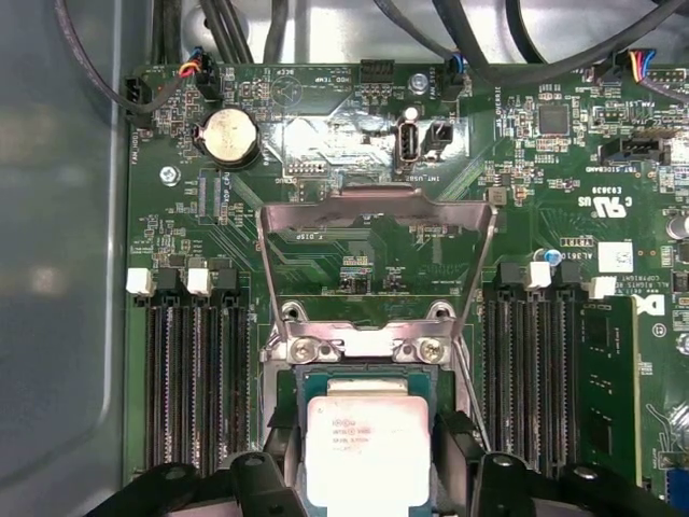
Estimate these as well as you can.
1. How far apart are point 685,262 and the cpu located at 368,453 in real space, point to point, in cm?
13.9
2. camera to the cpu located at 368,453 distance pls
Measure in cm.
14.6
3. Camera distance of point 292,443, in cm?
12.7
